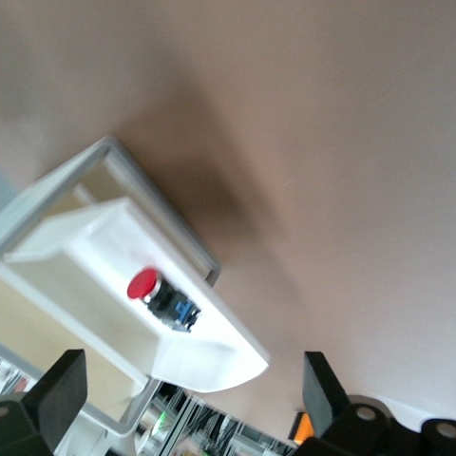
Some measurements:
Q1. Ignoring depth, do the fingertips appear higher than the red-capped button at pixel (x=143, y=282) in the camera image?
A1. no

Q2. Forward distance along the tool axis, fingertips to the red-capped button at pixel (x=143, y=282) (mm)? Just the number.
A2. 234

